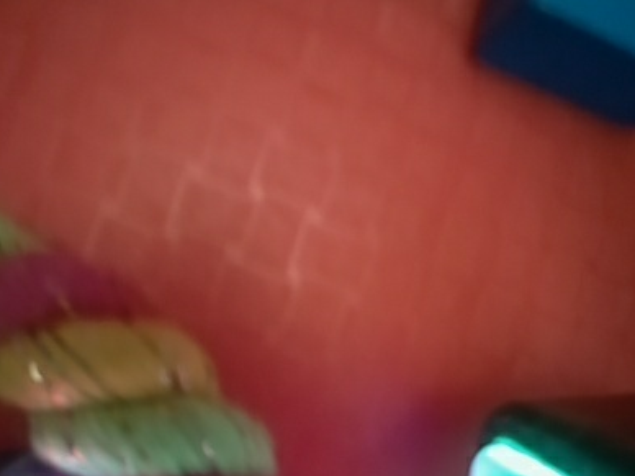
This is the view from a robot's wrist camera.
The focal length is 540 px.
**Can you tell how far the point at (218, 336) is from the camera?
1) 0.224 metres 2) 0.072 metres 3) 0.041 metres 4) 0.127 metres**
2)

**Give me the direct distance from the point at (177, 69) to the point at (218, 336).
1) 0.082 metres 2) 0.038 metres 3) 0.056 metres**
2)

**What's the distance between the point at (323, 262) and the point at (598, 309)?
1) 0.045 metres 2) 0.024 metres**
1)

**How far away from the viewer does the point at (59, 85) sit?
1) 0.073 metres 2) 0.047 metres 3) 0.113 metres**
1)

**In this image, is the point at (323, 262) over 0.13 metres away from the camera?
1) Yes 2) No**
2)

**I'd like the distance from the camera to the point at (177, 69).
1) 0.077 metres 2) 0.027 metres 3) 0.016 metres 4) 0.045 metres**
1)

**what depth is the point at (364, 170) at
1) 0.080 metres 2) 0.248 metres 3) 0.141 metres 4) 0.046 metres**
1)

